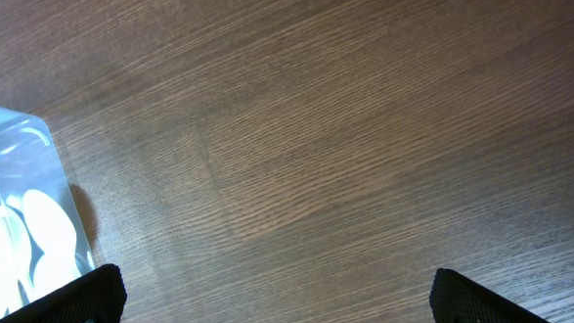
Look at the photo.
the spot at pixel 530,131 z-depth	230 millimeters
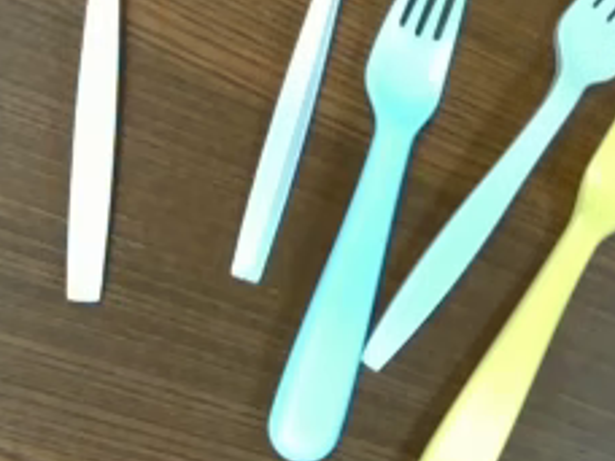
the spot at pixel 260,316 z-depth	259 millimeters
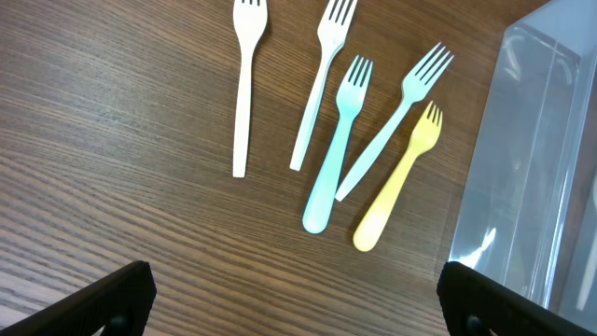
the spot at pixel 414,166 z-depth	291 millimeters
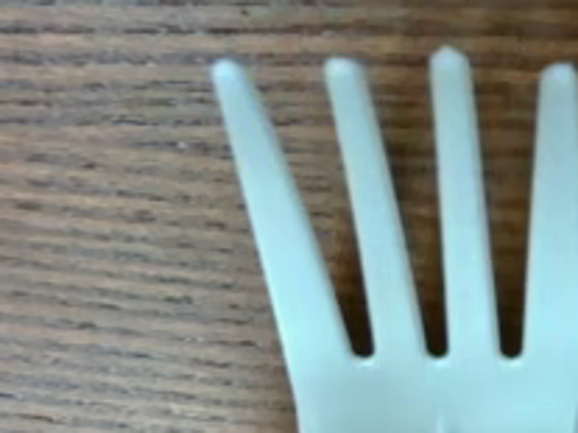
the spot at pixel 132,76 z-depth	82 millimeters
